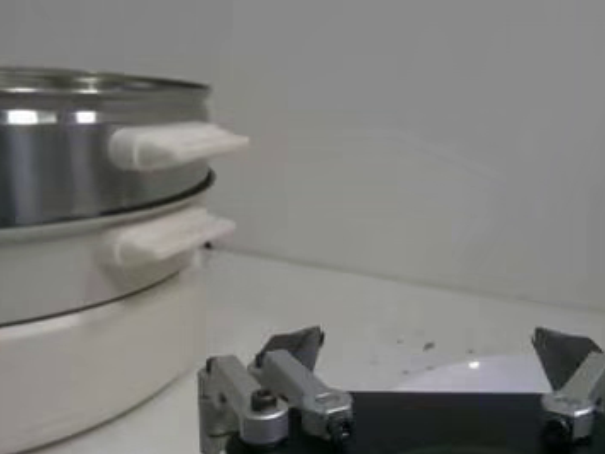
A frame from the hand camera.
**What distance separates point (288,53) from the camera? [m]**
0.657 m

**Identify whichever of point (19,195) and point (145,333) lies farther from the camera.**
point (145,333)

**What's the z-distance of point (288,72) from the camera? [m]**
0.663 m

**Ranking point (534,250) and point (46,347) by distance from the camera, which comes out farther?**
point (534,250)

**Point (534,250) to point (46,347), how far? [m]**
0.472 m

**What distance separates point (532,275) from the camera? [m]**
0.604 m

